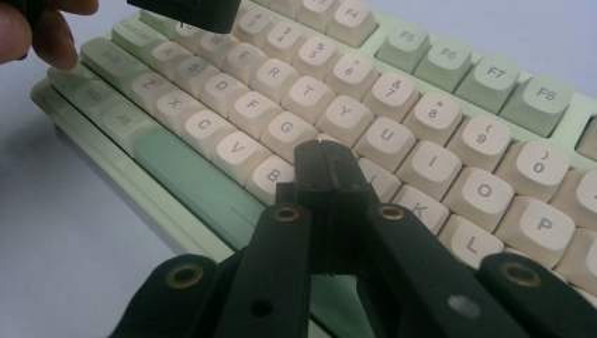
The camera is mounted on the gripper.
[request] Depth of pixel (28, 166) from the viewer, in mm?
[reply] 153 mm
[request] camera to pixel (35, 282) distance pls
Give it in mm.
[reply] 126 mm
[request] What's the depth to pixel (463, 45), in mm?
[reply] 124 mm
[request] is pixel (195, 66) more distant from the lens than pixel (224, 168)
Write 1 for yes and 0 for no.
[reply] 1
